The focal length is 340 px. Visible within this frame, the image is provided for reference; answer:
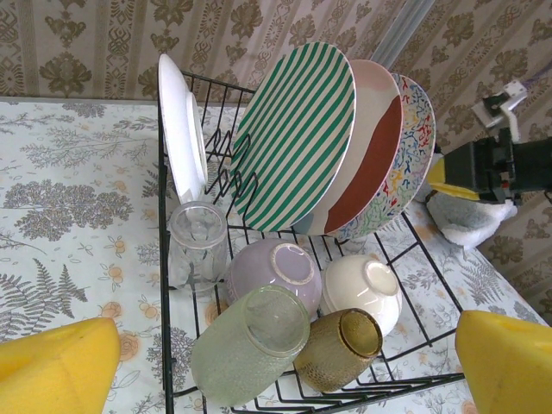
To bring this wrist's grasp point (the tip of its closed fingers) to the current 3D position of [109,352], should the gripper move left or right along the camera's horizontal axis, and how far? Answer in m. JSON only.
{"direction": "left", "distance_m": 0.048}

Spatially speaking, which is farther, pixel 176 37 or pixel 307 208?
pixel 176 37

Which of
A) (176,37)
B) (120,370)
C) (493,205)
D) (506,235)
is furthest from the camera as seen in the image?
(506,235)

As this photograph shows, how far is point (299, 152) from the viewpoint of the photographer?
15.79 inches

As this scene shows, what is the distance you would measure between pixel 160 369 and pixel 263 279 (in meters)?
0.131

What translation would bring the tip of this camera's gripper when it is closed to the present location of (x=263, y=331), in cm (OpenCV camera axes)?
(-1.3, 5.6, 15.0)

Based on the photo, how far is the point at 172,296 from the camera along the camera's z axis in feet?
1.236

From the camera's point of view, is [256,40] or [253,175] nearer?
[253,175]

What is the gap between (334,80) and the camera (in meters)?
0.378

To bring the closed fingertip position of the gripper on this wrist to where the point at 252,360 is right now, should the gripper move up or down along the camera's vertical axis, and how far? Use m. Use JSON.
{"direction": "down", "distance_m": 0.077}

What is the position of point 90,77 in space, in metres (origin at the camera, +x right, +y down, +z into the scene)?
(-0.302, -0.209, 0.534)

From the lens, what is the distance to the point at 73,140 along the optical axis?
0.463m

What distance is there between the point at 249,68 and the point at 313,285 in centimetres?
50.6

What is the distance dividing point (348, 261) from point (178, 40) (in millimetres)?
458

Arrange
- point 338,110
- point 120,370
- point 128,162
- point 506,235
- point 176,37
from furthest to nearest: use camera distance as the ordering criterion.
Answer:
1. point 506,235
2. point 176,37
3. point 128,162
4. point 338,110
5. point 120,370

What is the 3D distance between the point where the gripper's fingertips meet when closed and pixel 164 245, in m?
0.213

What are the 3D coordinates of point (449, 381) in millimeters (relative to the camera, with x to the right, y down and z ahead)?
(158, 161, 308)

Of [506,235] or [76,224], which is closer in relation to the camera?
[76,224]

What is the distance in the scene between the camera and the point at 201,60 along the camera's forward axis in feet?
2.028

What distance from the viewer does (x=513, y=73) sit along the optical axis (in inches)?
26.66

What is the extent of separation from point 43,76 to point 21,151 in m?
0.152

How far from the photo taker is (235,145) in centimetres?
53.4

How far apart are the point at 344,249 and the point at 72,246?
15.03 inches

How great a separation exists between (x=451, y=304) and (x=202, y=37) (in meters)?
0.632

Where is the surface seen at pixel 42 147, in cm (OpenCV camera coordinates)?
(-30.7, -7.8, 43.2)

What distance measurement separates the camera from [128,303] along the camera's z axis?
0.352m

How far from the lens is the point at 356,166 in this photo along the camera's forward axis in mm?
410
